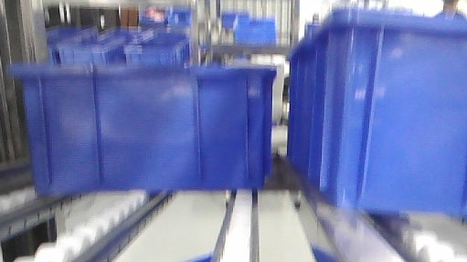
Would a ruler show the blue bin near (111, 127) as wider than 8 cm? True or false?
True.
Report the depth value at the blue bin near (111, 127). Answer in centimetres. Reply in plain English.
The depth of the blue bin near (111, 127) is 60.3 cm.
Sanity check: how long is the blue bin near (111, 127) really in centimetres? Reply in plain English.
At full length, the blue bin near (111, 127) measures close to 31.8 cm.
